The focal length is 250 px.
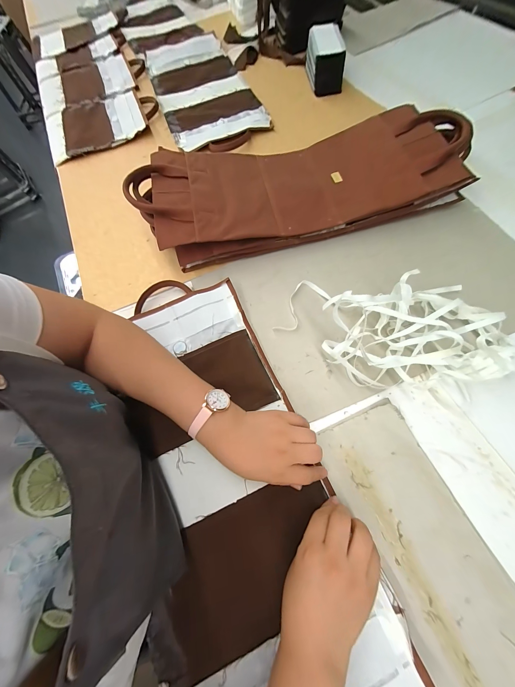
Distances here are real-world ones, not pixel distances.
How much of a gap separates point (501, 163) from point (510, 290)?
31.1 centimetres

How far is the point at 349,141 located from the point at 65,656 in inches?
29.00

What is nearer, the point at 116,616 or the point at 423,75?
the point at 116,616

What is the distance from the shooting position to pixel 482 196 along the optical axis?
47.2 cm

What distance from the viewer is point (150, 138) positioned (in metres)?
0.64

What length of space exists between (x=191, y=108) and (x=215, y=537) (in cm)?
97.2

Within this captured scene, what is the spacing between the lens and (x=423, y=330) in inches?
13.22

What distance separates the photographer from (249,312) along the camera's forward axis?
1.374 ft

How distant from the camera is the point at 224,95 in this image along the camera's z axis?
711 mm

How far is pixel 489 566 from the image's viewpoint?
267mm

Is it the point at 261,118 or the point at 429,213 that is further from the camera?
the point at 261,118

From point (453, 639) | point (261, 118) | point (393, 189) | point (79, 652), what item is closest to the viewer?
point (79, 652)

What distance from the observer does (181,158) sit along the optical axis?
47.4 cm

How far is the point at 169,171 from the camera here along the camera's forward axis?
1.504ft

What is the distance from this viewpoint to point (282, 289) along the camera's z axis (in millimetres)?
424

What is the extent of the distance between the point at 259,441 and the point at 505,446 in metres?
0.32

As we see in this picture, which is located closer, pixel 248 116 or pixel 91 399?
pixel 91 399

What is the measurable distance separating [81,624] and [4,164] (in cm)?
274.1

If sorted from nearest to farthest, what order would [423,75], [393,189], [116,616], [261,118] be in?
[116,616]
[393,189]
[261,118]
[423,75]

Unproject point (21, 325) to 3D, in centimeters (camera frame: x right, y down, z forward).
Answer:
(-20.2, -1.5, 21.2)

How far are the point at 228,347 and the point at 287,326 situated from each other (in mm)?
100

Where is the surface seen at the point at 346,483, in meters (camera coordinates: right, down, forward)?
(0.111, 0.174, 0.308)

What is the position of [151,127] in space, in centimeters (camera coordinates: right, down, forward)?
(-29.2, -59.5, 68.1)
